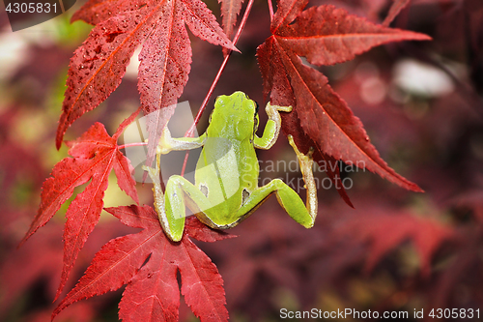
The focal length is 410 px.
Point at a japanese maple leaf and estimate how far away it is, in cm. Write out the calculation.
Position in the image: (90, 200)
Endpoints: (57, 295), (136, 111)
Span in pixels = √((136 − 57)² + (295 − 111)²) = 200 px
Actual span ≈ 5.3 cm
Distance from the camera = focal length × actual span / span in pixels = 410 × 5.3 / 200 = 10.9 cm
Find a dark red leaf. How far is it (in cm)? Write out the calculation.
Position in the image: (315, 88)
Endpoints: (294, 1), (355, 165)
Span in pixels = √((355 − 294)² + (165 − 1)²) = 175 px
Actual span ≈ 4.1 cm
Distance from the camera = focal length × actual span / span in pixels = 410 × 4.1 / 175 = 9.6 cm
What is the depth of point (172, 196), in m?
0.120
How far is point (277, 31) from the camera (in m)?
0.108
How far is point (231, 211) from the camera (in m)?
0.121
